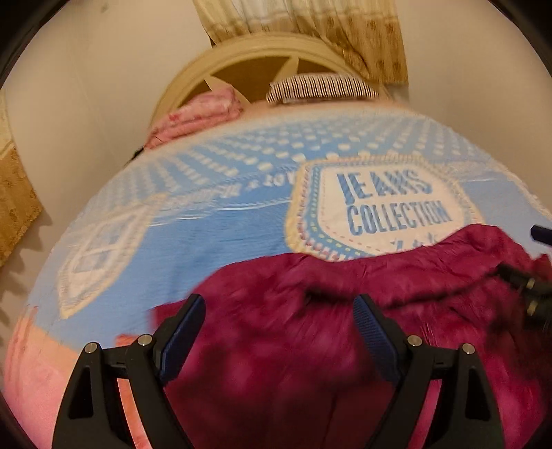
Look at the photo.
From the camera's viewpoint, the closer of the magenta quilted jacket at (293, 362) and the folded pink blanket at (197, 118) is the magenta quilted jacket.
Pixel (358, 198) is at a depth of 11.8 inches.
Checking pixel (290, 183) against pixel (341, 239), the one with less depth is pixel (341, 239).
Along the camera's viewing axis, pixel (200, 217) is 13.0 inches out.
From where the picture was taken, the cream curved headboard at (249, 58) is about 40.5 inches away.
